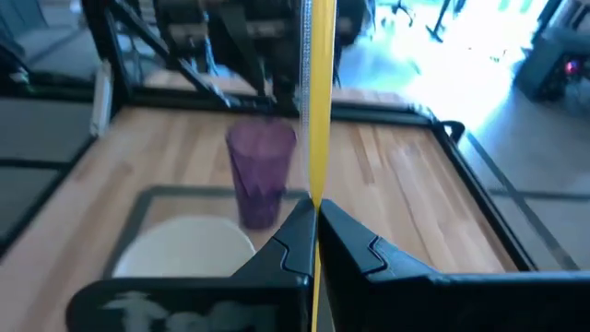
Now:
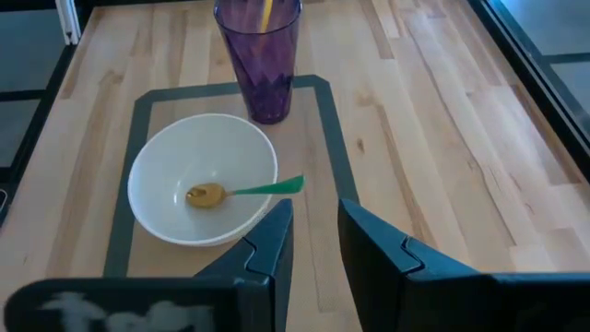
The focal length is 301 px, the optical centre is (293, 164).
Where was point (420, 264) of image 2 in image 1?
on the gripper
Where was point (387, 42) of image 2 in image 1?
[370, 169]
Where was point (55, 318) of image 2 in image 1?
on the gripper
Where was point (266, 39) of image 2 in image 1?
[264, 160]
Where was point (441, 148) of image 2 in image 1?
hidden
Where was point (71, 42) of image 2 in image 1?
[96, 133]
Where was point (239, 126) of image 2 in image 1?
[228, 229]
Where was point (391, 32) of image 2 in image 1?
[374, 161]
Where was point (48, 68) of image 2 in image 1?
[69, 153]
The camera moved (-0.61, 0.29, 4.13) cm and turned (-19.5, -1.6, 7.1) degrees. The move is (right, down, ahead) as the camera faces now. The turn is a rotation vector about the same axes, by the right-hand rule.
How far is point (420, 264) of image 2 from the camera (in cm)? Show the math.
Match in image 1: it moves with the camera, so can't triangulate
Depth by eye ≈ 6.2 cm
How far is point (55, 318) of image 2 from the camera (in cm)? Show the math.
Match in image 1: it moves with the camera, so can't triangulate
Depth by eye ≈ 3.4 cm
